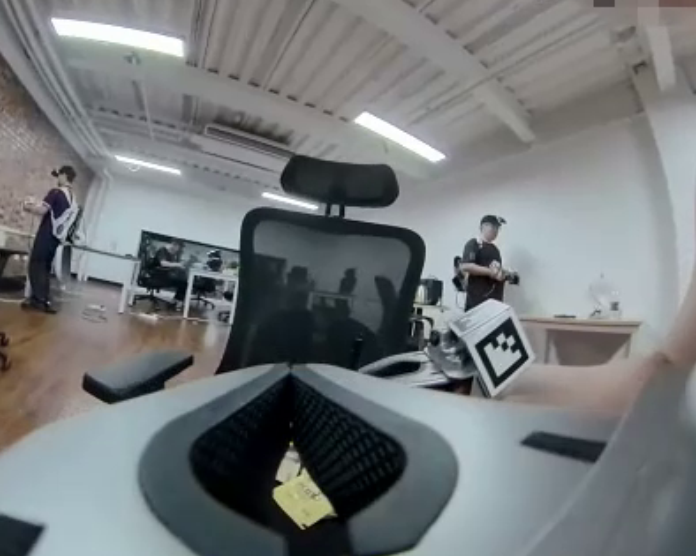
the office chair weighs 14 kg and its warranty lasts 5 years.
1. need distance the chair at (325,292) to the spot at (85,157)
(Unit: feet) Roughly is fine. Answer in JSON.
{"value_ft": 16}
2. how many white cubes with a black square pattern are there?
just one
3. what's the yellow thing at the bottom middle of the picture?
it looks like a crumpled yellow piece of paper or packaging with some dark markings on it.
4. Camera distance of the chair at (325,292) in feet? Roughly is fine. Answer in JSON.
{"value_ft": 2}
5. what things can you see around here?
there's a black mesh office chair, a white cube with a black pattern on it, some desks, a few people and ceiling lights.
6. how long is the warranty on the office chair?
5 years
